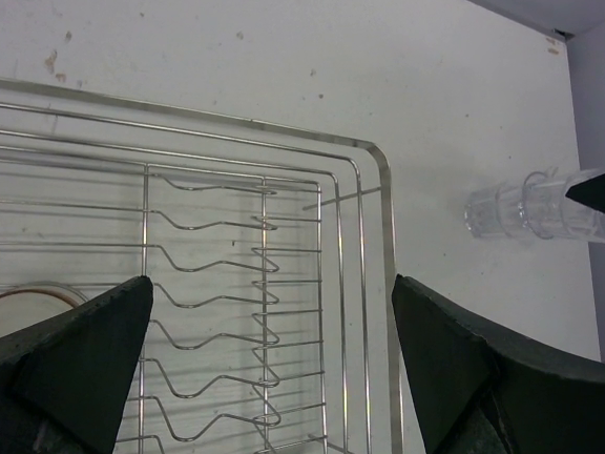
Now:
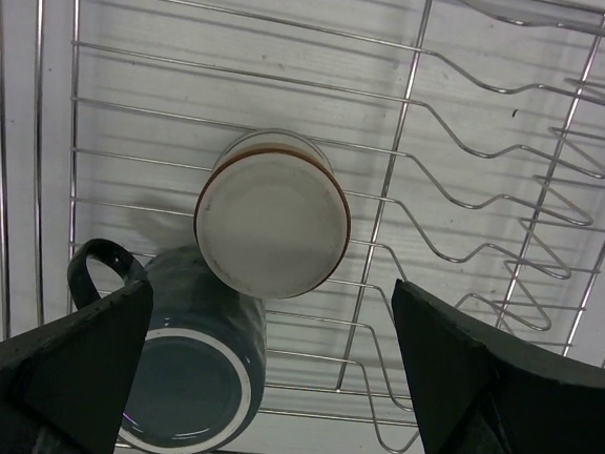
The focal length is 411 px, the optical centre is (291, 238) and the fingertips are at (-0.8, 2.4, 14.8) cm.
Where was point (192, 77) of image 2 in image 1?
out of view
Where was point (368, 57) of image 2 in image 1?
[115, 220]
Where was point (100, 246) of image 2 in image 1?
out of view
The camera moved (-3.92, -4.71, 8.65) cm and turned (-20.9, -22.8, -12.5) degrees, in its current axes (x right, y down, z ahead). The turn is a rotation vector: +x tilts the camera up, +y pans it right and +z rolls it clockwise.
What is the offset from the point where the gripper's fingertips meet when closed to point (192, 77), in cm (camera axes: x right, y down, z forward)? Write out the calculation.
Same point in image 1: out of view, so can't triangulate
Depth ≈ 25.9 cm
Right of the camera = (x - centre x) · depth / focal length = (192 - 291) · 25.9 / 411 = -6.2 cm
Down from the camera = (y - centre y) · depth / focal length = (77 - 238) · 25.9 / 411 = -10.1 cm
Offset = (right, down, depth) - fingertips = (-6.2, -10.1, 25.9) - (-0.8, 2.4, 14.8) = (-5.4, -12.5, 11.1) cm
Between the fingers? no
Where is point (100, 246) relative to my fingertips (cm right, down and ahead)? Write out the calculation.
Same point in image 1: out of view, so can't triangulate
Depth ≈ 23.6 cm
Right of the camera = (x - centre x) · depth / focal length = (100 - 291) · 23.6 / 411 = -11.0 cm
Down from the camera = (y - centre y) · depth / focal length = (246 - 238) · 23.6 / 411 = 0.5 cm
Offset = (right, down, depth) - fingertips = (-11.0, 0.5, 23.6) - (-0.8, 2.4, 14.8) = (-10.2, -1.9, 8.8) cm
Between the fingers? no
